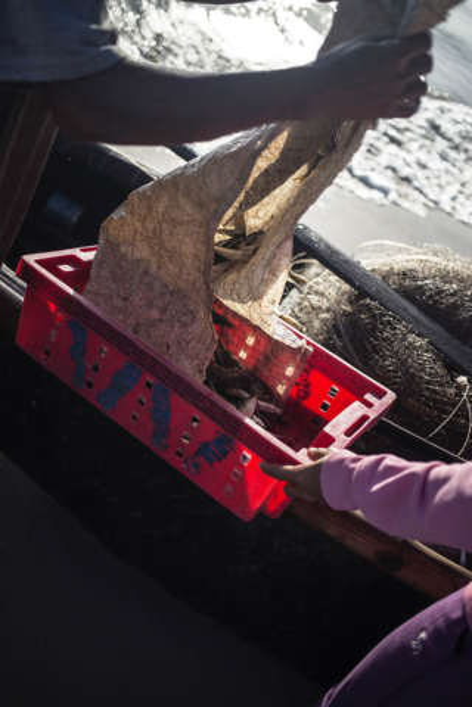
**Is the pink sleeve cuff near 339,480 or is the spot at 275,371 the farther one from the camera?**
the spot at 275,371

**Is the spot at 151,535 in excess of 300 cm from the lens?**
no

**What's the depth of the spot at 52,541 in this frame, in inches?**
74.4 in

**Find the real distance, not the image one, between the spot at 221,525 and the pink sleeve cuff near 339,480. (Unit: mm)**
405 mm

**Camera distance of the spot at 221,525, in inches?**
69.0 in

